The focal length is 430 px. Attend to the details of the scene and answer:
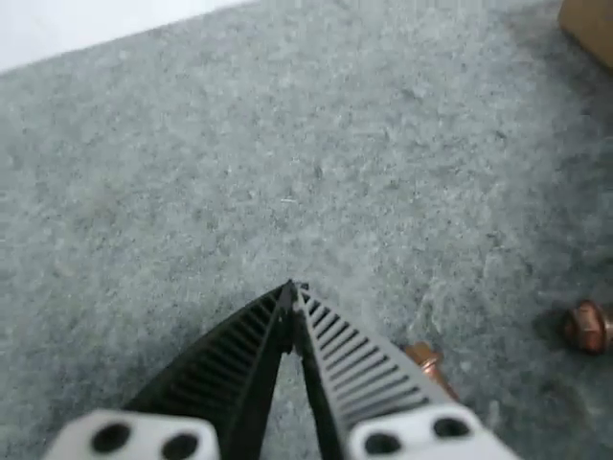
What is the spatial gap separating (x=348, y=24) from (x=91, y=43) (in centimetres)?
20.3

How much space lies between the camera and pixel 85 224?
0.234 metres

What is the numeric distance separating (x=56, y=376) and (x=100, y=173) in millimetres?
119

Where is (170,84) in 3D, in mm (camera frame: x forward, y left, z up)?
(296, 93, 99)

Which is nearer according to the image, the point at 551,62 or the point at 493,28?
the point at 551,62

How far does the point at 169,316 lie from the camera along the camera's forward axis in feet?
0.637

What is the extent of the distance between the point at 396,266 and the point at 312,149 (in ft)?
0.285

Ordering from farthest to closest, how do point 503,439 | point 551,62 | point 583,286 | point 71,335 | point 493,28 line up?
1. point 493,28
2. point 551,62
3. point 71,335
4. point 583,286
5. point 503,439

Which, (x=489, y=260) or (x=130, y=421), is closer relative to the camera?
(x=130, y=421)

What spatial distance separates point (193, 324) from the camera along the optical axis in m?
0.190

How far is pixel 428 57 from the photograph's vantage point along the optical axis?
0.889 feet

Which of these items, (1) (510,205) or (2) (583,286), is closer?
(2) (583,286)

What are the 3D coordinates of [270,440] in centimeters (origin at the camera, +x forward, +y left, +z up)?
(15.9, 1.3, -7.7)

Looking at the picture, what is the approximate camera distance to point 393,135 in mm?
237

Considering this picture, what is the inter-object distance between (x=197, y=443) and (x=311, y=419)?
0.097 m

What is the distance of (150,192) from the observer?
0.241 meters

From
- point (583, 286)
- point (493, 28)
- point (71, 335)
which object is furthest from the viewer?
point (493, 28)

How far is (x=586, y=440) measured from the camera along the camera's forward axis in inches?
5.64

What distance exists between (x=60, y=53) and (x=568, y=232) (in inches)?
14.68

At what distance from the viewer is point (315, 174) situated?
229 mm

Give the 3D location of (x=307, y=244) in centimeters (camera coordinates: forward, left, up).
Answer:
(20.4, -0.1, -0.7)

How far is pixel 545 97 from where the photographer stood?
0.773ft

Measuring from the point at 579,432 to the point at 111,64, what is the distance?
0.352m
